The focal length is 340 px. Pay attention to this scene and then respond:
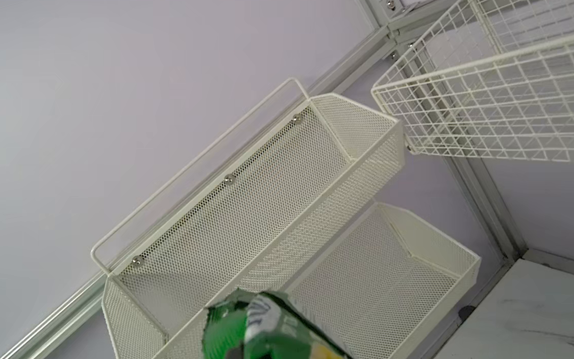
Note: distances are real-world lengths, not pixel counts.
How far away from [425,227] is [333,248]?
11.7 cm

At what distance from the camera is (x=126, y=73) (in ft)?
1.259

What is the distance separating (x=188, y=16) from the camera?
1.332 feet

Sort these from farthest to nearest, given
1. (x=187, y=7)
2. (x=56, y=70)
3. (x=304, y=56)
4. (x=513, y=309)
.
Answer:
(x=513, y=309), (x=304, y=56), (x=187, y=7), (x=56, y=70)

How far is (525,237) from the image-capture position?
0.614 m

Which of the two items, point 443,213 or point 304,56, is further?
point 443,213

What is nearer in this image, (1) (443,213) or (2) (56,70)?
(2) (56,70)

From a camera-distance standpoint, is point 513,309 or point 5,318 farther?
point 513,309

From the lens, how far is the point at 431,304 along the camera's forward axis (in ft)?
1.475

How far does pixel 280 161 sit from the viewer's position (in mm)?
442

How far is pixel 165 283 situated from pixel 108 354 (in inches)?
4.48

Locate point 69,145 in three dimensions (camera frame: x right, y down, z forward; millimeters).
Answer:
(-252, -37, 366)

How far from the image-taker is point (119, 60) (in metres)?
0.379

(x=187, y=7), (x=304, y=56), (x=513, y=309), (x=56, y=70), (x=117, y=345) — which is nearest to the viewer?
(x=117, y=345)

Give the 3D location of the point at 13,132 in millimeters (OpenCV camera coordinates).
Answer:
(-302, -49, 341)

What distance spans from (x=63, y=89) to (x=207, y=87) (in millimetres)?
166

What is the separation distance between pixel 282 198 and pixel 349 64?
19.0cm

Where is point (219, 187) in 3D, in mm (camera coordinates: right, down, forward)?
(-87, 8, 419)

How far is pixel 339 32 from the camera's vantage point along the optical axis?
481 millimetres

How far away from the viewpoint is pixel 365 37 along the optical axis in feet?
1.622

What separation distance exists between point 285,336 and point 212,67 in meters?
0.386

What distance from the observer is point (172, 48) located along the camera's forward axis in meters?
0.402

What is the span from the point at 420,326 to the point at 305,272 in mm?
148
